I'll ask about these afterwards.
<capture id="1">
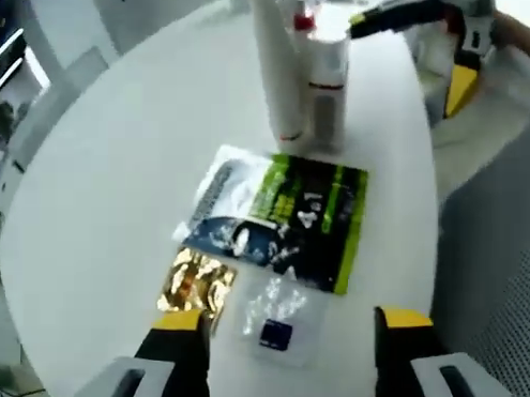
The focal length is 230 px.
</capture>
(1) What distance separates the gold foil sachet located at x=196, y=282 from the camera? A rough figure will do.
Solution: From the lens, the gold foil sachet located at x=196, y=282 is about 18 centimeters away.
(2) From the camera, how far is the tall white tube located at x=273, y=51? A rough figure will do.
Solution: From where the picture was taken, the tall white tube located at x=273, y=51 is about 12 centimeters away.
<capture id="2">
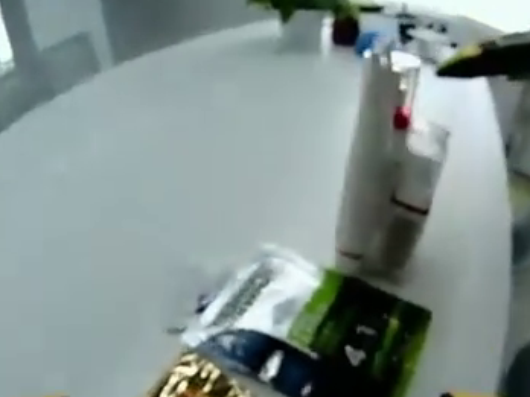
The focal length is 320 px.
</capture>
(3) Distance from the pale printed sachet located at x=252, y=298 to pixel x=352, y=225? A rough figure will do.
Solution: Going straight from pixel x=352, y=225 to the pale printed sachet located at x=252, y=298 covers 10 centimeters.
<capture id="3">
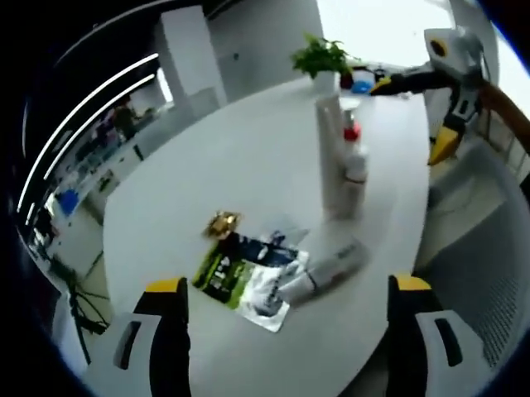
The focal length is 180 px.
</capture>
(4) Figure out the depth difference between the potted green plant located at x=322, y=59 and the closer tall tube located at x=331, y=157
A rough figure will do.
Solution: The distance from the camera to the potted green plant located at x=322, y=59 minus the distance to the tall tube located at x=331, y=157 comes out to 51 centimeters.
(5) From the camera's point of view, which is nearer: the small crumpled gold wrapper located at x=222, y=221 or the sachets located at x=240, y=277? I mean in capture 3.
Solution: Of the small crumpled gold wrapper located at x=222, y=221 and the sachets located at x=240, y=277, the lower depth value goes to the sachets.
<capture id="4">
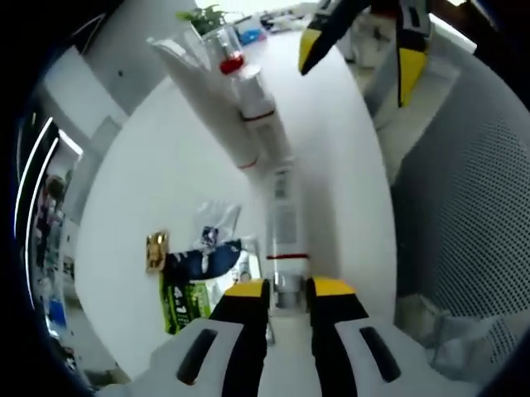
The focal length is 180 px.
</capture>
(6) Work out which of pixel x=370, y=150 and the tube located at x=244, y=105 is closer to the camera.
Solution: Looking at pixel x=370, y=150 and the tube located at x=244, y=105, what sits nearer the lens is the tube located at x=244, y=105.
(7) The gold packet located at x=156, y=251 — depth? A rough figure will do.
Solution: Looking through the camera, the gold packet located at x=156, y=251 is about 21 centimeters away.
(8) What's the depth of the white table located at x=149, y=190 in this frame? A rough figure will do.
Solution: In camera coordinates, the white table located at x=149, y=190 has a depth of 27 centimeters.
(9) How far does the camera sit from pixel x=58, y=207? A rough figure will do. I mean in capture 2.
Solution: Looking through the camera, pixel x=58, y=207 is about 37 centimeters away.
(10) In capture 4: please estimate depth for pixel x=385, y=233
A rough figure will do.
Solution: Seen from the camera, pixel x=385, y=233 lies at a depth of 15 centimeters.
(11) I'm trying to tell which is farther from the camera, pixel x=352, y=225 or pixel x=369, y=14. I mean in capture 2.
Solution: Out of pixel x=352, y=225 and pixel x=369, y=14, the one further from the camera is pixel x=369, y=14.
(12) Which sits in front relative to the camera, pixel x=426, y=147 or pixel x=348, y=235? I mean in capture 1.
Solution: In the comparison between pixel x=426, y=147 and pixel x=348, y=235, the closer to the camera is pixel x=348, y=235.
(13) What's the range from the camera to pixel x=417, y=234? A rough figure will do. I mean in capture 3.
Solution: The distance between the lens and pixel x=417, y=234 is 21 centimeters.
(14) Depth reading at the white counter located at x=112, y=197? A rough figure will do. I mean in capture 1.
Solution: The camera is separated from the white counter located at x=112, y=197 by 26 centimeters.
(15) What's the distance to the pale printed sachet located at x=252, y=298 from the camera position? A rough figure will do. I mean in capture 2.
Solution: From where the picture was taken, the pale printed sachet located at x=252, y=298 is about 24 centimeters away.
